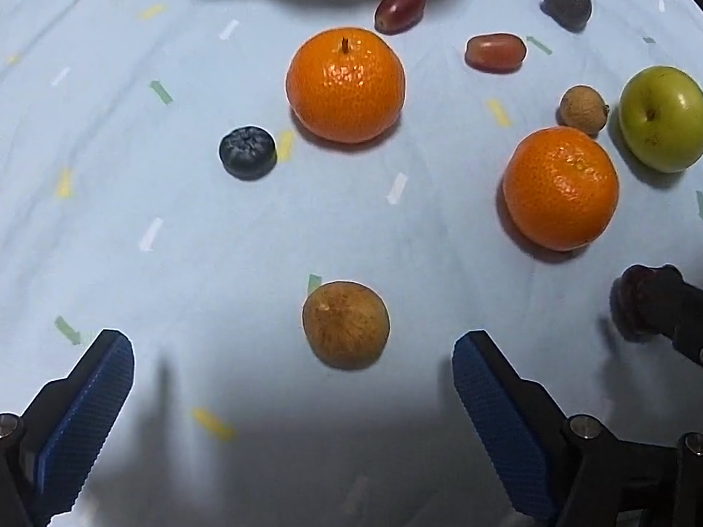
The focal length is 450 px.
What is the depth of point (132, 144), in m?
0.188
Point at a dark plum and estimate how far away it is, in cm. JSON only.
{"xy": [566, 3], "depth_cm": 19.2}
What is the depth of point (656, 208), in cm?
15.3
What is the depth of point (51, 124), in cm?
19.8
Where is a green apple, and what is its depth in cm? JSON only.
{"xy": [664, 118], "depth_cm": 13.6}
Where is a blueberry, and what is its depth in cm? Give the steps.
Location: (248, 151)
Edges: (223, 166), (274, 140)
Span in the image = √((274 - 223)² + (166 - 140)²) = 57 px
Real span ≈ 2.2 cm
Depth = focal length · real span / span in the image = 450 · 2.2 / 57 = 17.4 cm
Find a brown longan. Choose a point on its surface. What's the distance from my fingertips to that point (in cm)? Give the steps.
Where the fingertips would meet: at (291, 331), depth ≈ 13.1 cm
Brown longan: at (345, 324), depth ≈ 12.8 cm
Forward = object depth - fingertip depth = 12.8 - 13.1 = -0.3 cm
Right of the fingertips ≈ 1.6 cm
Down from the fingertips ≈ -0.2 cm
Straight-line distance = √(forward² + right² + down²) = √((-0.3)² + 1.6² + (-0.2)²) = 1.6 cm
